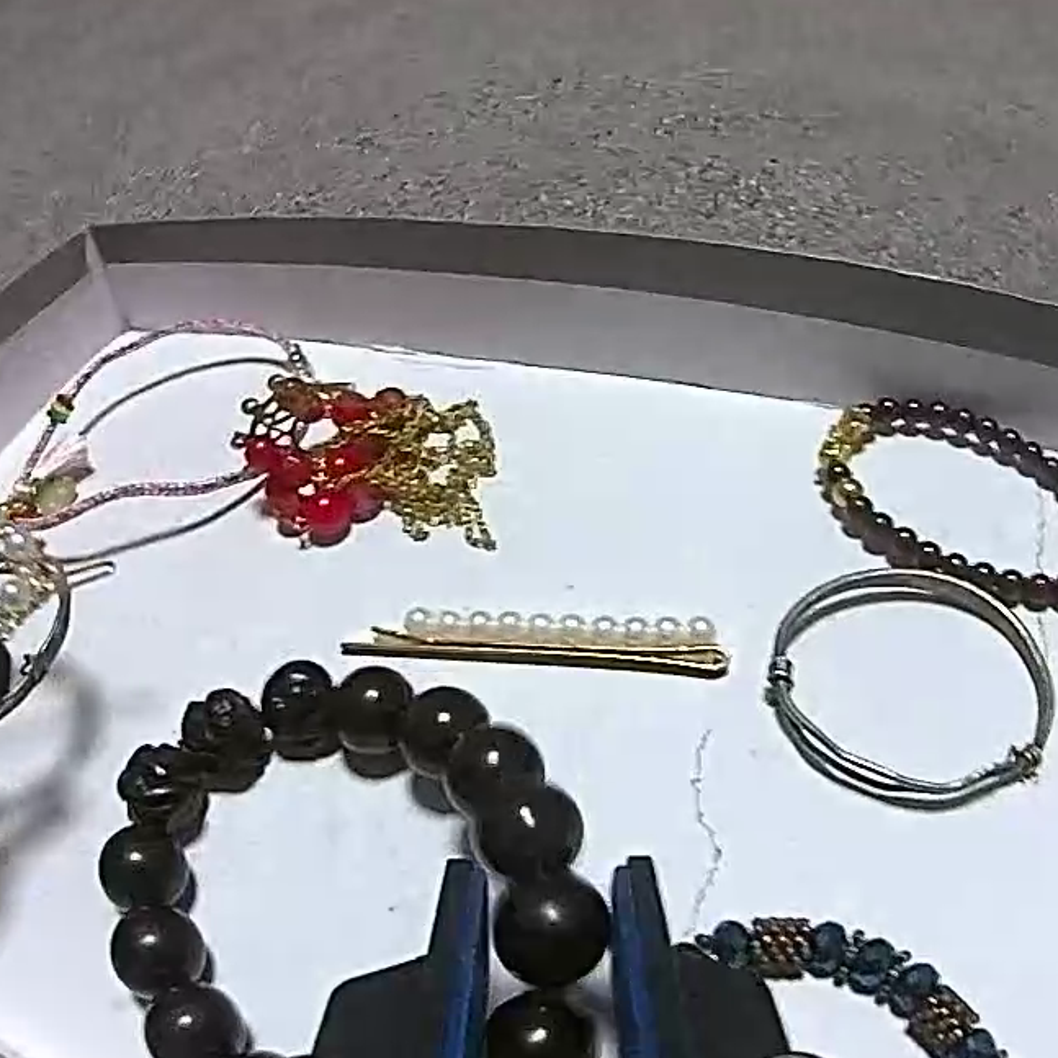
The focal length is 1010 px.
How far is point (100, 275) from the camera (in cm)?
25.4
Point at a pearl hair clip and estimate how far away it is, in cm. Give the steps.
Position in the image: (465, 636)
Edges: (373, 627), (724, 648)
Span in pixels = sqrt((724 - 373)^2 + (648 - 627)^2) = 352 px
Physical span ≈ 6.4 cm
Distance = focal length * physical span / span in pixels = 1010 * 6.4 / 352 = 18.4 cm
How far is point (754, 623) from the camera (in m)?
0.18
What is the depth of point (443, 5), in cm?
44.4
